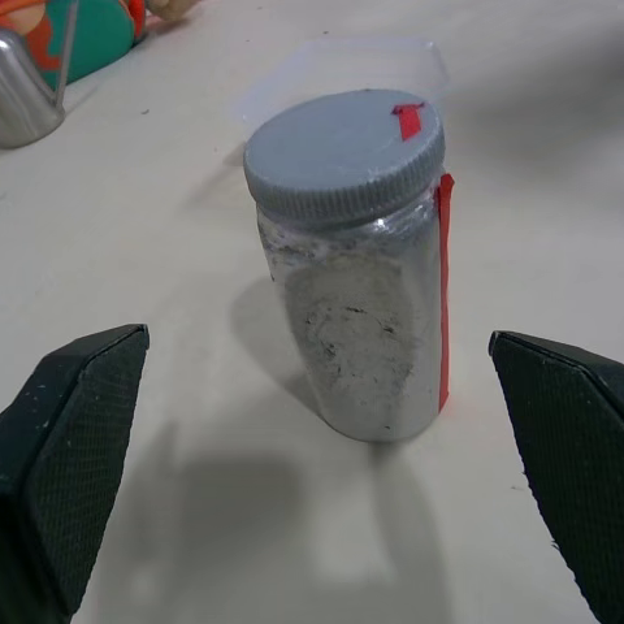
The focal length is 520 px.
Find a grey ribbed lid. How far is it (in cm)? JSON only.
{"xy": [329, 163], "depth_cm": 11.8}
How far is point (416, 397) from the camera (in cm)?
16.7
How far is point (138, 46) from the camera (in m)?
0.662
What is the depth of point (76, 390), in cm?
7.1
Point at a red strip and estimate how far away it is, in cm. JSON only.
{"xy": [445, 191], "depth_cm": 13.0}
